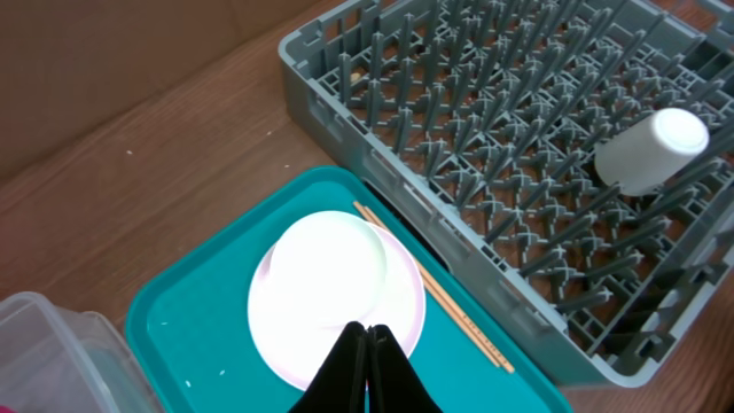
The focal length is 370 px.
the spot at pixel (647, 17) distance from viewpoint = 50 centimetres.
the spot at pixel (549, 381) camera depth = 37 centimetres.
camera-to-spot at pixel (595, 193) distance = 46 centimetres.
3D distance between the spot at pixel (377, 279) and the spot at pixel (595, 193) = 29 centimetres.
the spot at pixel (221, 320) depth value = 40 centimetres.
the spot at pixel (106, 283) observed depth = 42 centimetres.
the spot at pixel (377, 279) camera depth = 41 centimetres.
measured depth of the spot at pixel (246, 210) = 45 centimetres.
